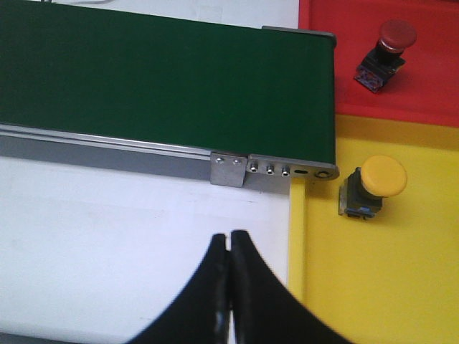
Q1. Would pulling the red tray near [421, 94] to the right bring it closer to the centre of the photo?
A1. no

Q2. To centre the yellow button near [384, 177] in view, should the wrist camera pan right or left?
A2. right

